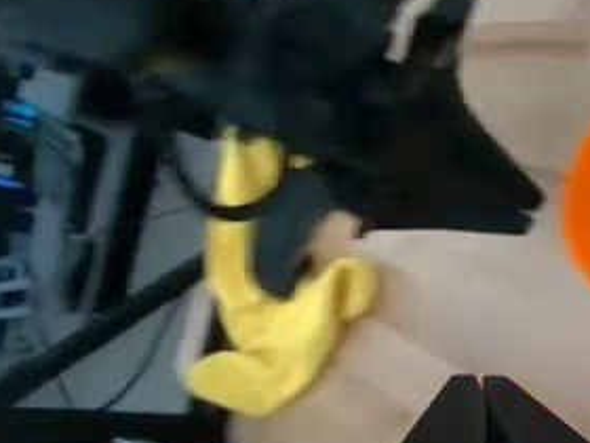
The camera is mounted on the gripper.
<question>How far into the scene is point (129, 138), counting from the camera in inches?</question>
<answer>41.9</answer>
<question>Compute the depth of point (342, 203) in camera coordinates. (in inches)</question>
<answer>12.2</answer>
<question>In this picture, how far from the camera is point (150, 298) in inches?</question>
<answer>26.5</answer>
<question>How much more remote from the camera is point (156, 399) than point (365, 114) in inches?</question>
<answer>17.3</answer>
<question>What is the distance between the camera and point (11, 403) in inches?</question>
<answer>25.1</answer>
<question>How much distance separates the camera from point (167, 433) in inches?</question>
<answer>27.6</answer>
